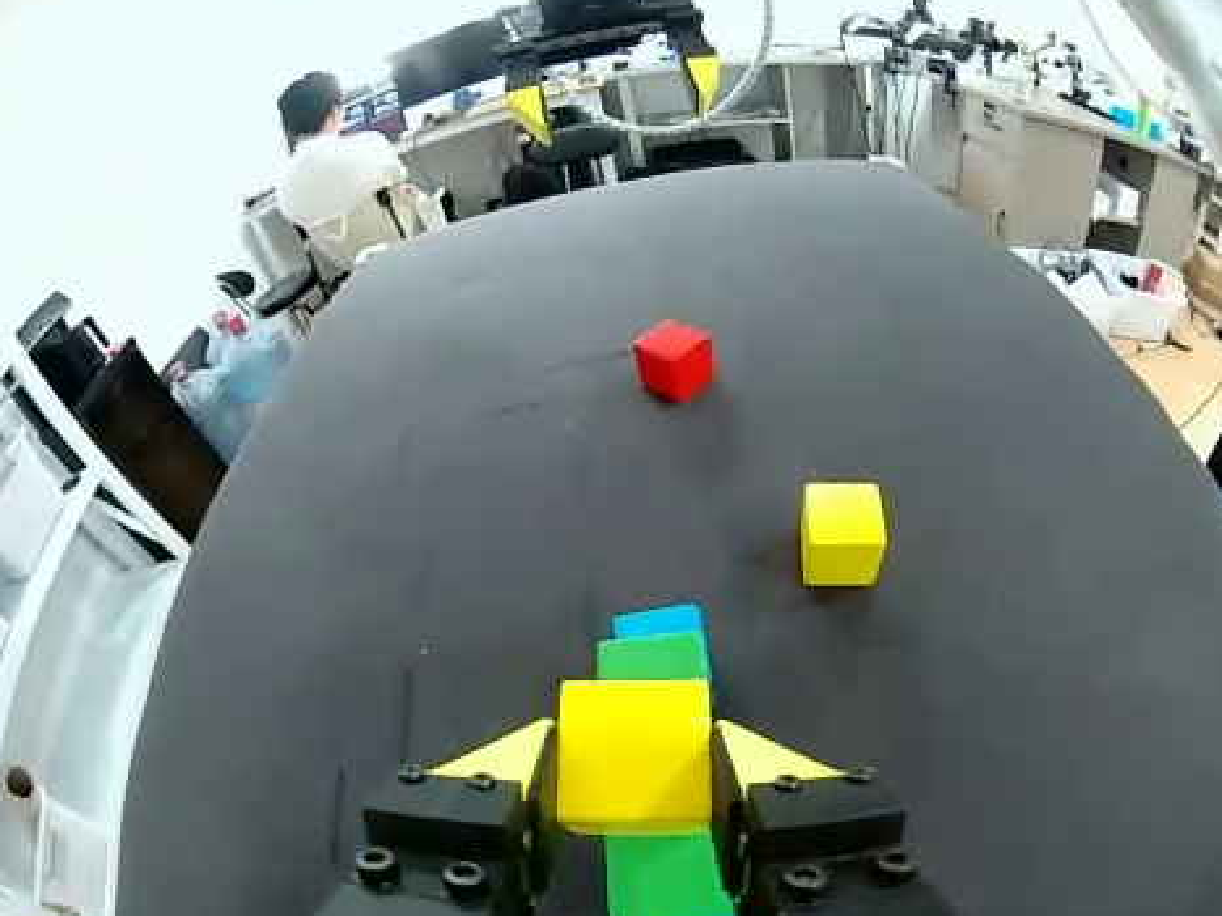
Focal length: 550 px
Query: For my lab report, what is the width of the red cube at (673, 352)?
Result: Around 4.0 cm.
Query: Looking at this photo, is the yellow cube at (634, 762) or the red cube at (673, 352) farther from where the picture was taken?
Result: The red cube.
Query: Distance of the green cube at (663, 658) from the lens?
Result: Around 14.8 cm.
